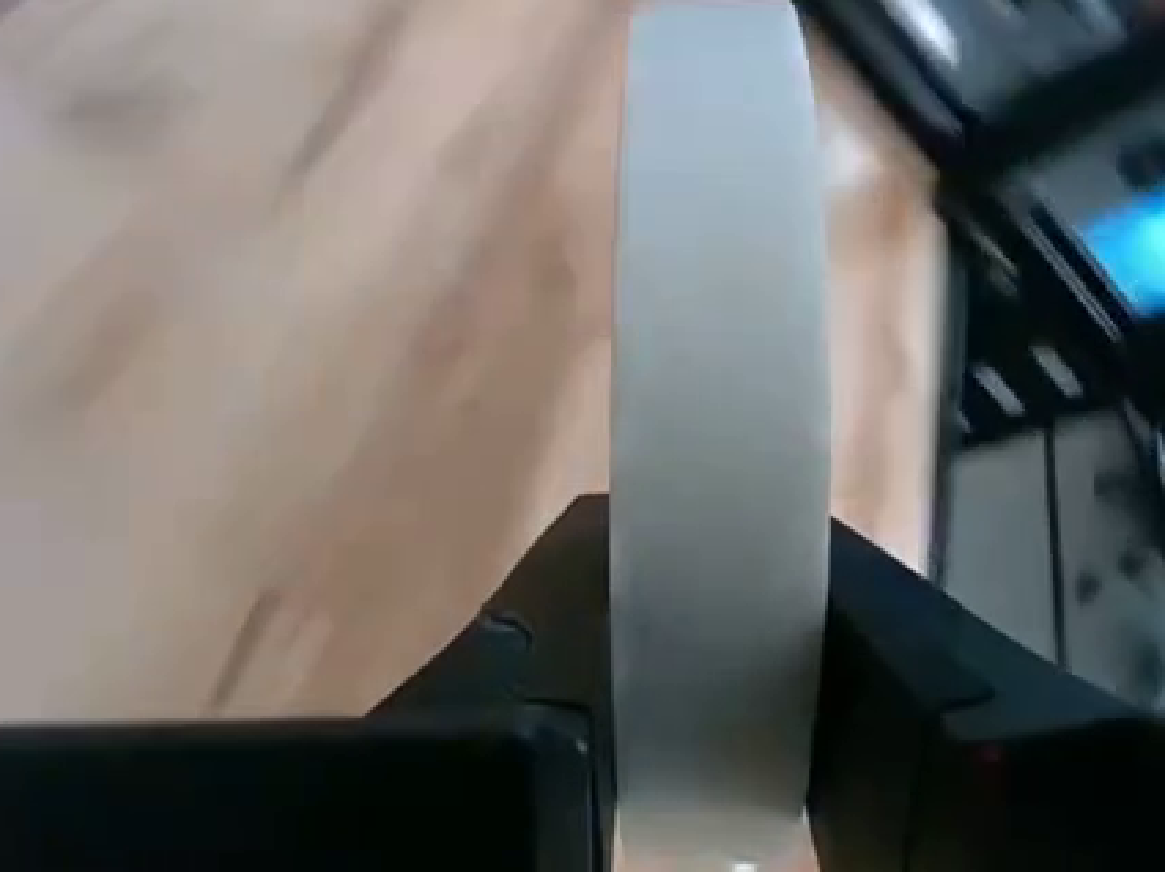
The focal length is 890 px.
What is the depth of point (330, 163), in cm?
24.6
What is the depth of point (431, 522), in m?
0.231
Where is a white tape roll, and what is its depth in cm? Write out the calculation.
Position in the image: (725, 352)
Opposite edges: (612, 431), (829, 431)
Span in the image = 829 - 612 = 217 px
Real span: about 1.8 cm
Depth = focal length * real span / span in the image = 890 * 1.8 / 217 = 7.4 cm
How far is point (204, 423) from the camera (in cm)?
20.0
